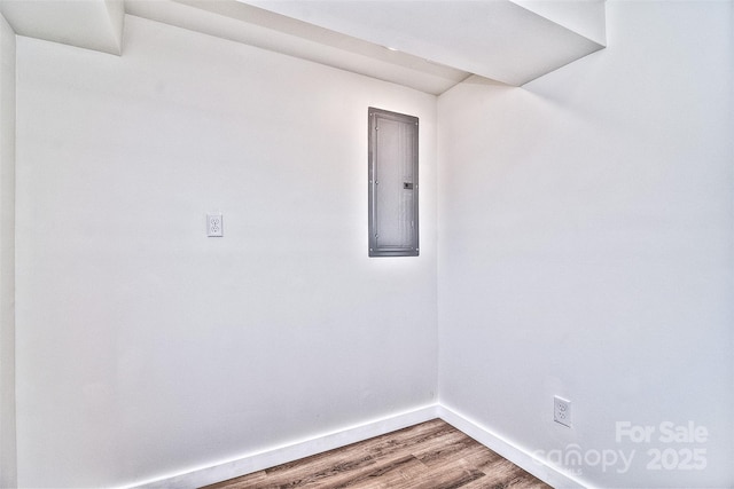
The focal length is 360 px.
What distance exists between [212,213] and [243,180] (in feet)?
0.74

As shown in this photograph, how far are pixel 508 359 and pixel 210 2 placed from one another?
2.22 meters

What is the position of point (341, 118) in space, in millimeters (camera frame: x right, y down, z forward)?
(-149, -729, 2074)

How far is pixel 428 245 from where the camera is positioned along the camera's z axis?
2.40 meters

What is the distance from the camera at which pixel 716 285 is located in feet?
3.94

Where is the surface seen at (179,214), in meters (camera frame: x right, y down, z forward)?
(-0.88, -0.14, 1.68)

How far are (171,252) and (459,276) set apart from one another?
1617mm

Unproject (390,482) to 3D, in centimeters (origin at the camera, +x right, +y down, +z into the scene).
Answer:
(11, 116, 174)

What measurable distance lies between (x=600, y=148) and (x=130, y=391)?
2294 millimetres

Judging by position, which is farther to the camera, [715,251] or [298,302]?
[298,302]

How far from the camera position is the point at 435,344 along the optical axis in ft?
7.93

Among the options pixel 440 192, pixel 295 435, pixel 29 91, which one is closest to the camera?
pixel 29 91

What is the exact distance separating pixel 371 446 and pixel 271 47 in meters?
2.25

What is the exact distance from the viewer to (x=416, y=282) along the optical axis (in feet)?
7.68

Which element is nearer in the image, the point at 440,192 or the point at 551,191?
the point at 551,191

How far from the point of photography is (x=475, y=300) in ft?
7.07

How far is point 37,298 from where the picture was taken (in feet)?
4.74

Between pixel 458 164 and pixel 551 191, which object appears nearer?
pixel 551 191

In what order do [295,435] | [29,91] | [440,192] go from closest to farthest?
[29,91] < [295,435] < [440,192]

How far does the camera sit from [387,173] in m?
2.25

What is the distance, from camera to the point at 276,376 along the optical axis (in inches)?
74.6

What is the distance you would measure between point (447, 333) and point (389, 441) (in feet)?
2.43

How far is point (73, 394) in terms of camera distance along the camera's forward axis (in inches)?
59.2
